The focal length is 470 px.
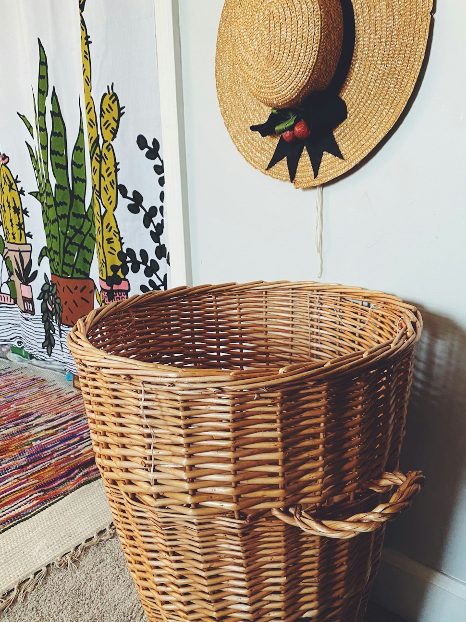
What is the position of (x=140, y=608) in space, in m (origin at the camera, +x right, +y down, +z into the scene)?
(-0.16, 0.52, 0.82)

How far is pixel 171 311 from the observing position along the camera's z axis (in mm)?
865

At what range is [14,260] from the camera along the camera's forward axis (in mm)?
1949

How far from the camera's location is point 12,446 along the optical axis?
1333 millimetres

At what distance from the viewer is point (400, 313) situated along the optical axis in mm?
662

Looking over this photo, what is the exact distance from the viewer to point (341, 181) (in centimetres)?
83

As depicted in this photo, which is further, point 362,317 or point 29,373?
point 29,373

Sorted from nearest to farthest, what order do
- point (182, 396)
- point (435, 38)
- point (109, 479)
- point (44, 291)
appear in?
point (182, 396)
point (109, 479)
point (435, 38)
point (44, 291)

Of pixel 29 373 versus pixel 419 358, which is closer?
pixel 419 358

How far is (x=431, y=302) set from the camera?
0.75 m

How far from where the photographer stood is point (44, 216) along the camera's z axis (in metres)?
1.70

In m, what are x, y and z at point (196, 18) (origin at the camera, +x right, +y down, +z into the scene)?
(-0.08, -0.63, 1.01)

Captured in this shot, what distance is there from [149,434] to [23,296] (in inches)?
65.4

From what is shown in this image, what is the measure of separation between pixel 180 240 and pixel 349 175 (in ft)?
1.51

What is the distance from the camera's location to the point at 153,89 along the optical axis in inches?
46.7

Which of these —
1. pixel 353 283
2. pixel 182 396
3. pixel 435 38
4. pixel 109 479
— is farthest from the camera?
pixel 353 283

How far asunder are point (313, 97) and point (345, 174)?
0.45 feet

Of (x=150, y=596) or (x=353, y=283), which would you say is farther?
(x=353, y=283)

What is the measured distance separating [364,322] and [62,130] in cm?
124

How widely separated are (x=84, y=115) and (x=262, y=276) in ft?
2.79

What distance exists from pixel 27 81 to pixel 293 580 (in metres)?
1.73

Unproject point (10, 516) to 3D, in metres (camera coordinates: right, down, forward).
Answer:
(-0.51, 0.47, 1.06)

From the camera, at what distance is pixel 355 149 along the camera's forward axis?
2.52ft
